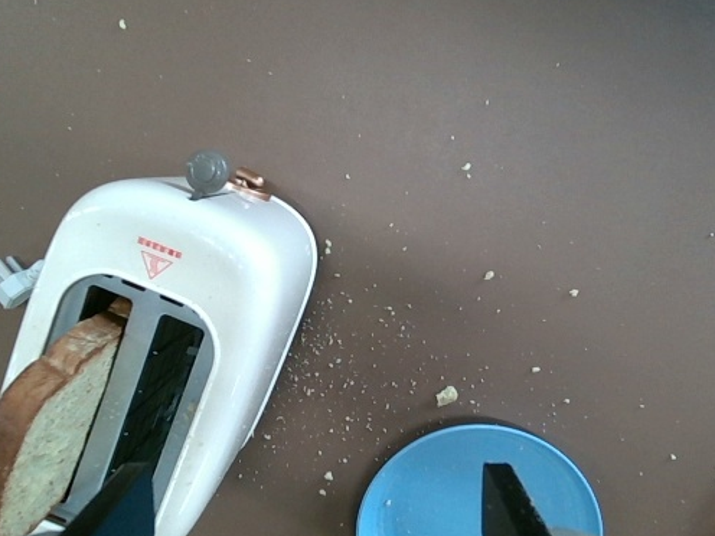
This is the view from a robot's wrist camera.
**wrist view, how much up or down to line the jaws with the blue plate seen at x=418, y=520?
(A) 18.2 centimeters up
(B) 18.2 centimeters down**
B

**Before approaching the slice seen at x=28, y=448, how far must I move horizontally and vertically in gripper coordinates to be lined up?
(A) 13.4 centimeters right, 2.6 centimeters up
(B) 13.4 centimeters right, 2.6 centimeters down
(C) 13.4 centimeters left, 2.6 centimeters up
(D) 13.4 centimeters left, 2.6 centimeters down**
D

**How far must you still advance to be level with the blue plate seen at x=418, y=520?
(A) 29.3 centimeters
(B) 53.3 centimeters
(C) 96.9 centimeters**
A

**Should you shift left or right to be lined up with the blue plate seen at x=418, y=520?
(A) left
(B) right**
B

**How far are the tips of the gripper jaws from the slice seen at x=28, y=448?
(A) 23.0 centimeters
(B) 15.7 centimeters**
B

